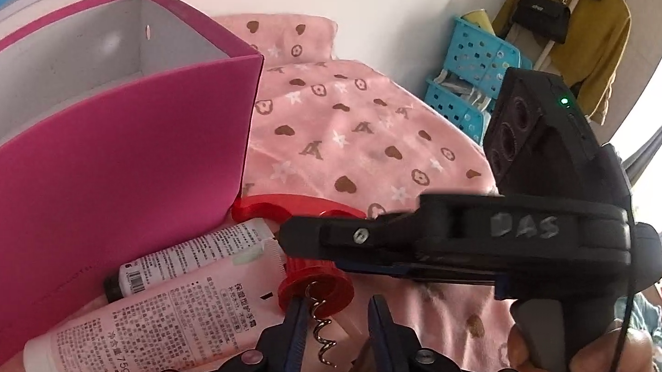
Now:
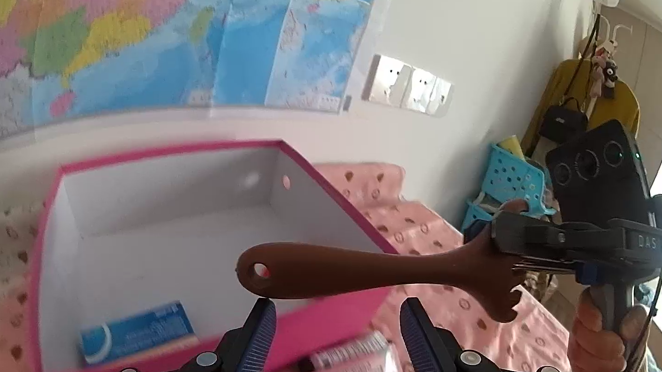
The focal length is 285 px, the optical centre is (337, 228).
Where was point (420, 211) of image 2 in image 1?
[357, 69]
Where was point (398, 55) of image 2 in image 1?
out of view
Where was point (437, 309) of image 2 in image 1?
[374, 183]
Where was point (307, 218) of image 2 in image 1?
[163, 65]
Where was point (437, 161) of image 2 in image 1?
[384, 22]
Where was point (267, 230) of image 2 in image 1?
hidden
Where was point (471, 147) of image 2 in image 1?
[429, 15]
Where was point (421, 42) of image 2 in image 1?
out of view
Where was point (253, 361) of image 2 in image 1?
on the gripper
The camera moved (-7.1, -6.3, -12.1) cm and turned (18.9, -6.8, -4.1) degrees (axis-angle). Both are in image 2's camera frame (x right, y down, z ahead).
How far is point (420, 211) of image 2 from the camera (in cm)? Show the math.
Match in image 1: (357, 69)
Lens distortion: too large to triangulate
Estimated depth ≈ 52.7 cm
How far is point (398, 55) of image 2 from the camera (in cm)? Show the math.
Match in image 1: out of view, so can't triangulate
Estimated depth ≈ 40.2 cm
